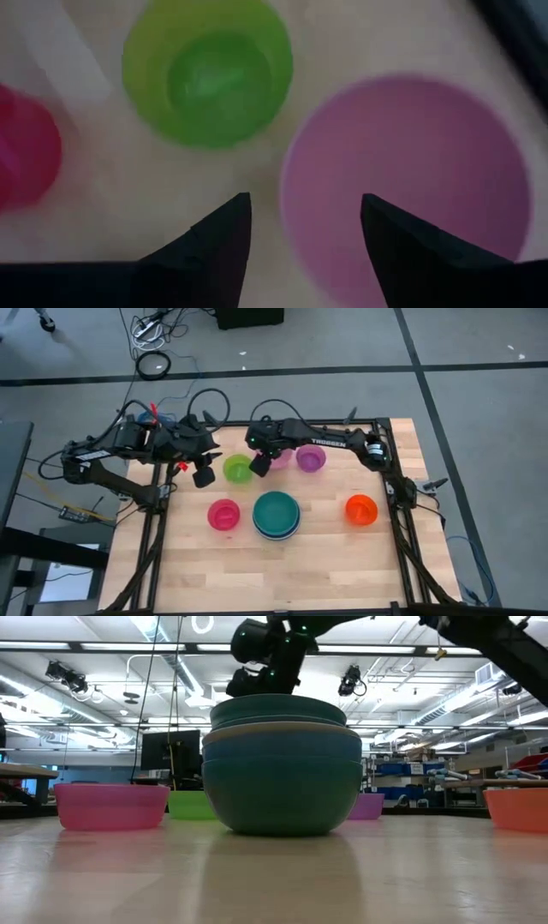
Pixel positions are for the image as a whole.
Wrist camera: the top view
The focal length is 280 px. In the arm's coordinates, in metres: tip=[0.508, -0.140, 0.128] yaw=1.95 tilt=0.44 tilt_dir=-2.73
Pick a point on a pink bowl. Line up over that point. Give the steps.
Pink bowl: pixel (411, 179)
Where the gripper would land: (294, 193)
Offset right in the image ≈ 0.092 m
Offset up in the image ≈ 0.007 m
Image right, in the arm's axes = (cos(yaw), sin(yaw)) = (cos(1.95), sin(1.95)) = (-0.370, 0.929)
Image up, in the arm's axes = (-sin(yaw), cos(yaw)) = (-0.929, -0.370)
Move = offset right × image right + offset up × image up = 0.092 × (-0.370, 0.929) + 0.007 × (-0.929, -0.370) = (-0.041, 0.083) m
New position = tip + move = (0.508, -0.140) + (-0.041, 0.083) = (0.467, -0.057) m
Distance to move = √((-0.041)² + 0.083²) = 0.093 m
Lined up to begin with (within 0.02 m)? 0.093 ≥ 0.02, so no
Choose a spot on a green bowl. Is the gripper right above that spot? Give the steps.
Green bowl: pixel (206, 73)
Where the gripper would land: (294, 193)
Offset right in the image ≈ -0.072 m
Offset up in the image ≈ 0.099 m
Image right, in the arm's axes = (cos(yaw), sin(yaw)) = (cos(1.95), sin(1.95)) = (-0.370, 0.929)
Image up, in the arm's axes = (-sin(yaw), cos(yaw)) = (-0.929, -0.370)
Move = offset right × image right + offset up × image up = -0.072 × (-0.370, 0.929) + 0.099 × (-0.929, -0.370) = (-0.065, -0.104) m
New position = tip + move = (0.508, -0.140) + (-0.065, -0.104) = (0.443, -0.244) m
Distance to move = √((-0.065)² + (-0.104)²) = 0.123 m
Lined up (within 0.02 m)? 0.123 ≥ 0.02, so no
